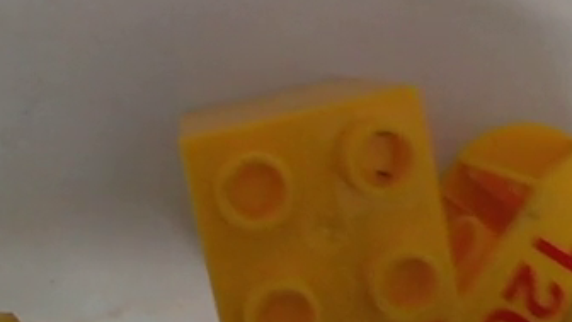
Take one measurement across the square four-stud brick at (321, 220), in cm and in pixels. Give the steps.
True size ≈ 3.2 cm
Opposite edges: (203, 247), (440, 194)
Apparent size = √((440 - 203)² + (247 - 194)²) = 243 px
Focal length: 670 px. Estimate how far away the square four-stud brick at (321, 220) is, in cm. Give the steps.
Distance from the camera = focal length · true size / apparent size = 670 · 3.2 / 243 = 8.8 cm
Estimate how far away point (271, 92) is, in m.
0.12
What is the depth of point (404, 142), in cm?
8.6
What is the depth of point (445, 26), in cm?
12.7
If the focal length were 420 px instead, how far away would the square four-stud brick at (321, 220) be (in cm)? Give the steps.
Distance from the camera = focal length · true size / apparent size = 420 · 3.2 / 243 = 5.5 cm
